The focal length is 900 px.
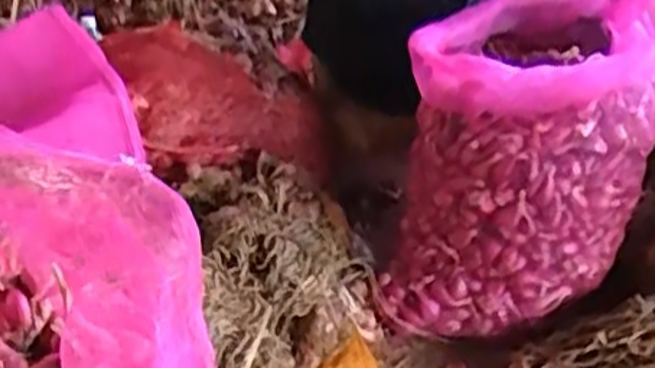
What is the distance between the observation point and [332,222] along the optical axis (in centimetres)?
139.6

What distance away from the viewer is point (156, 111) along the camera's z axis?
4.720 ft

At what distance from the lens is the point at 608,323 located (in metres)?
1.17

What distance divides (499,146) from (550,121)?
7.1 cm

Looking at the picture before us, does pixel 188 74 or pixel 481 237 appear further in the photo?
pixel 188 74

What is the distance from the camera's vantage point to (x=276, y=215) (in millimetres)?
1349

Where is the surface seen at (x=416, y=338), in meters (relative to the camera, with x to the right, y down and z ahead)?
(0.128, 0.222, 1.287)

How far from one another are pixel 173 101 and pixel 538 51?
22.81 inches

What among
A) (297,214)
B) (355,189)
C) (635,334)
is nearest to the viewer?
(635,334)

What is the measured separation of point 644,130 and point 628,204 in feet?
0.33

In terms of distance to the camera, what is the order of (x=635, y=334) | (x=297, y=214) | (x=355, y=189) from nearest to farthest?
(x=635, y=334) < (x=297, y=214) < (x=355, y=189)

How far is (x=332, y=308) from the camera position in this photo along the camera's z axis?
1216mm

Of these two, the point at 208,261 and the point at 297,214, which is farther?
the point at 297,214

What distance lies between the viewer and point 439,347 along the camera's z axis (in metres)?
1.27

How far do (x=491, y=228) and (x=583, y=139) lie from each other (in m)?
0.17

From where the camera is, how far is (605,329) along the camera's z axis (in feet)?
3.82

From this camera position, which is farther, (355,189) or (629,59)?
(355,189)

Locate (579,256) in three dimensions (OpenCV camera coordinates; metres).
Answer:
(0.338, 0.097, 1.209)

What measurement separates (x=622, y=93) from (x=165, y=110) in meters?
0.69

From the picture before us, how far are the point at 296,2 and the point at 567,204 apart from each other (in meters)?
1.22

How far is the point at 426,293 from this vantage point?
4.281ft

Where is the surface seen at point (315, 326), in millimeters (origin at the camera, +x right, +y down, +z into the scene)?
(-16, 190, 1184)

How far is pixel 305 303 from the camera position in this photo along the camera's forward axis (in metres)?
1.20
